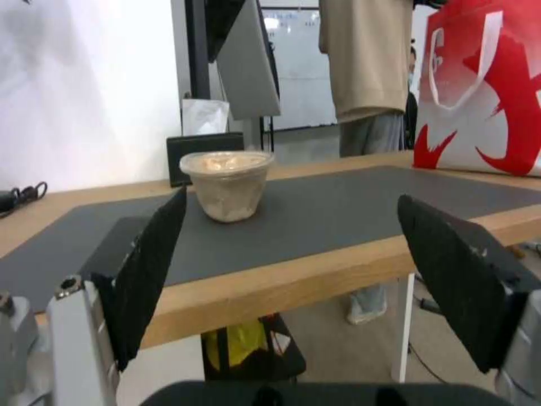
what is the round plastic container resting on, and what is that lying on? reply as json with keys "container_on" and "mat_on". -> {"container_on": "dark grey mat", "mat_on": "wooden table"}
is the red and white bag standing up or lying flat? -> it's standing upright on the table.
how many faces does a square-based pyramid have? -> a square-based pyramid has five faces.
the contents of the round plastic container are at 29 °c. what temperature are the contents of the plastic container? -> 29 °c
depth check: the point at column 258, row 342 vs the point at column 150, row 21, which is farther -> The point at column 258, row 342 is more distant.
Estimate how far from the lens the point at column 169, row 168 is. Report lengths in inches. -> It's roughly 27.0 inches from the lens.
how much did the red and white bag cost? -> i can't tell its price from the photo.
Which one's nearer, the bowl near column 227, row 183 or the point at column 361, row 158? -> Closer: the bowl near column 227, row 183
